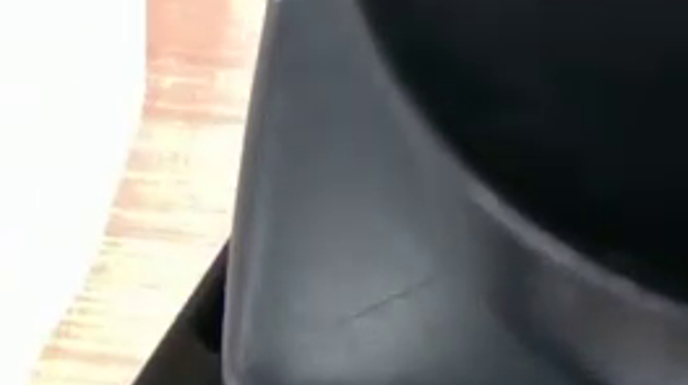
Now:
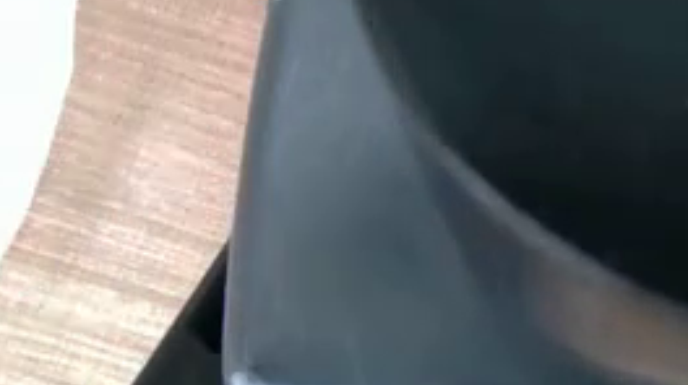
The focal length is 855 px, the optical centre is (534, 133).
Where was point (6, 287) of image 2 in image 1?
[150, 143]
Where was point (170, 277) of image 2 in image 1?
hidden
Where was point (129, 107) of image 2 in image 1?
out of view
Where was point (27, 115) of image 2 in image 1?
out of view
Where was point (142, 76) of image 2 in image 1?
out of view
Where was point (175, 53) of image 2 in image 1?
out of view
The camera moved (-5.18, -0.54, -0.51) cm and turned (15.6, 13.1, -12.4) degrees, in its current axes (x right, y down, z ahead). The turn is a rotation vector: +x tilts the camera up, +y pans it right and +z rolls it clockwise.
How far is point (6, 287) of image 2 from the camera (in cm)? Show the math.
Match in image 1: (150, 143)
Lens distortion: small
Without the rotation = (150, 143) rotated by (-15.6, -13.1, 12.4) degrees = (-152, 277)
Shift in x = -152 - 6 = -158 px
Pixels from centre = -152 - 534 = -686 px
Depth = (focal length · move right - pixels from centre · move ahead) / shift = (855 · (-5.18) - (-686) · (-0.51)) / (-158) = (-4428.9 - 349.86) / (-158) = -4778.76 / (-158) = 30.2 cm
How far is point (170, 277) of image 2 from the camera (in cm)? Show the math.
Match in image 1: hidden, so can't triangulate
Depth by eye ≈ 32.0 cm
